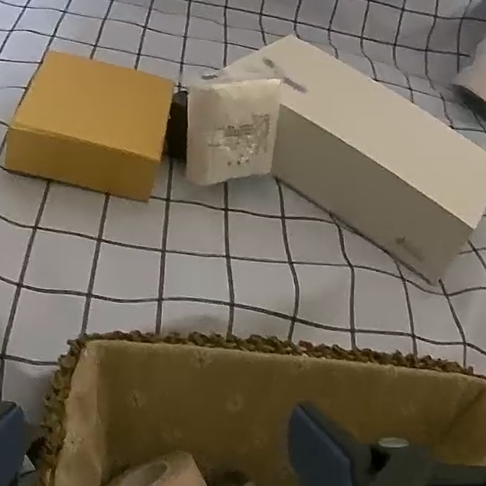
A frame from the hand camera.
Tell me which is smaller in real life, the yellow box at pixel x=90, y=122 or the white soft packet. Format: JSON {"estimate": "white soft packet"}
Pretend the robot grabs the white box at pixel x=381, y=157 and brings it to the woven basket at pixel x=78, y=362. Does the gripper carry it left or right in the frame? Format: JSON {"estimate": "left"}
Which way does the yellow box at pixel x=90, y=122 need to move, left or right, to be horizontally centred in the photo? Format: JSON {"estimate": "right"}
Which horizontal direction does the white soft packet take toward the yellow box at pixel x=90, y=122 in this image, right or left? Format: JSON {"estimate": "left"}
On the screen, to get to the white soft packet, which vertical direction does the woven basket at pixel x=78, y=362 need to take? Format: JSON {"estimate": "up"}
